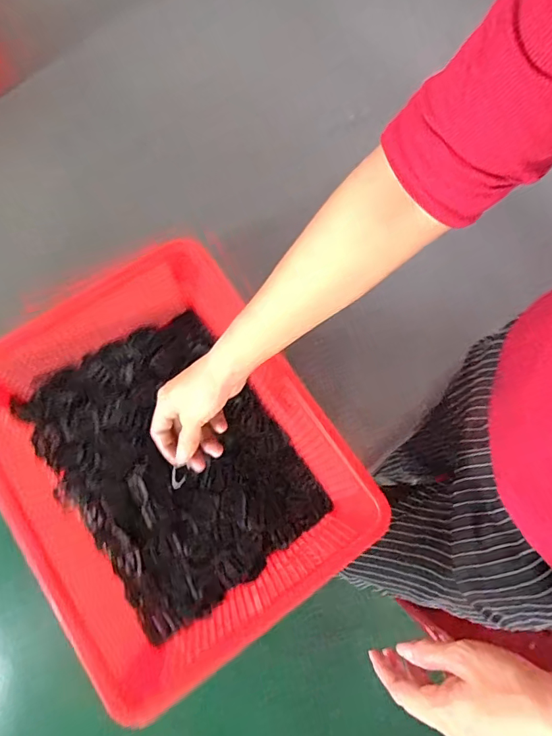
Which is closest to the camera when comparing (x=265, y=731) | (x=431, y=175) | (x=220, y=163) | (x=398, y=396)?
(x=431, y=175)

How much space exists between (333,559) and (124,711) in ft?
0.732

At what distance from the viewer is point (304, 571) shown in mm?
427

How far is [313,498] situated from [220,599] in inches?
5.93

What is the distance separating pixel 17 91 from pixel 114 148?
18.9 cm

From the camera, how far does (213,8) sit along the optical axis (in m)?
0.934

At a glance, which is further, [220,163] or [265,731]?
[265,731]

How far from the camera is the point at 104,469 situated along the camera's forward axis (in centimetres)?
50.5

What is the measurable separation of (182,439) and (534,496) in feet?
1.034

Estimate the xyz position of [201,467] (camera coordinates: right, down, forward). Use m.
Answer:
(-0.076, 0.100, 0.452)

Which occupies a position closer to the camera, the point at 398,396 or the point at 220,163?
the point at 398,396

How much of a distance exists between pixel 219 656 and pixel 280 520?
15.9 cm

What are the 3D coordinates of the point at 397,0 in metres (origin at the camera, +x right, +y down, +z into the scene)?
(0.266, -0.811, 1.004)

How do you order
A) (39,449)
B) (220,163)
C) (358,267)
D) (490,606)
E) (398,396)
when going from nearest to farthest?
(358,267)
(490,606)
(39,449)
(398,396)
(220,163)

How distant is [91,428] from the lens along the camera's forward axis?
0.515 metres

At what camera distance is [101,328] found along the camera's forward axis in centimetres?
52.0

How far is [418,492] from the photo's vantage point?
521 millimetres

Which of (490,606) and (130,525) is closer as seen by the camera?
(490,606)

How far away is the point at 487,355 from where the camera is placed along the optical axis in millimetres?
534

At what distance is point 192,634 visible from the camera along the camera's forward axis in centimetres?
46.6

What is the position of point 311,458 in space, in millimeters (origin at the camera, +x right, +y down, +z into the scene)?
(40, 105, 522)

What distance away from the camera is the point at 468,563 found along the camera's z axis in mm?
461

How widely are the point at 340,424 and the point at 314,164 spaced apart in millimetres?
535
